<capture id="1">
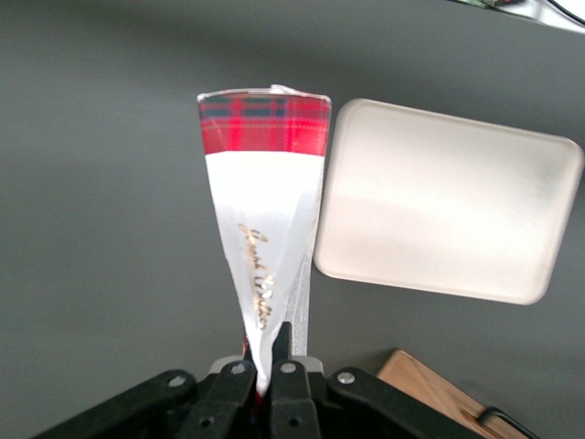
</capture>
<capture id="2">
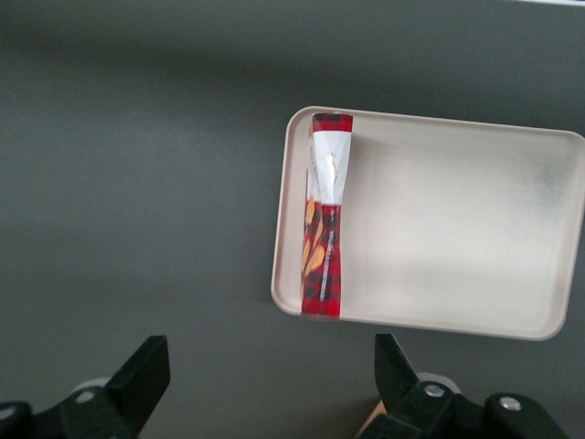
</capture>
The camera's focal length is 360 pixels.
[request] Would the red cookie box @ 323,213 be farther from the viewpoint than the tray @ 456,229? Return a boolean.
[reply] False
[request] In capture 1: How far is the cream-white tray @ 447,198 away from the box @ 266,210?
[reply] 48.1 centimetres.
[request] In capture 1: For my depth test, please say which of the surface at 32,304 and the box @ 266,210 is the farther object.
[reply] The surface at 32,304.
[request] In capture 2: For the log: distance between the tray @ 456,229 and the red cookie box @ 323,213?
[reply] 20.2 centimetres.
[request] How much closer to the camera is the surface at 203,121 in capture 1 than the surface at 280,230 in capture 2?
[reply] 33.1 centimetres.
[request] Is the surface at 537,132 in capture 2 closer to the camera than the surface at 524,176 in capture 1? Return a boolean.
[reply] True
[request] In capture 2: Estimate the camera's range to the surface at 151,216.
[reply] 47.2 centimetres.
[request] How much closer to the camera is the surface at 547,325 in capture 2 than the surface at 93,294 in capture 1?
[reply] 7.5 centimetres.
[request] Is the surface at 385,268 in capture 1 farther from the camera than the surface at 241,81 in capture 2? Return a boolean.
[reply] True
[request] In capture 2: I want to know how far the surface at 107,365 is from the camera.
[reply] 49.4 centimetres.
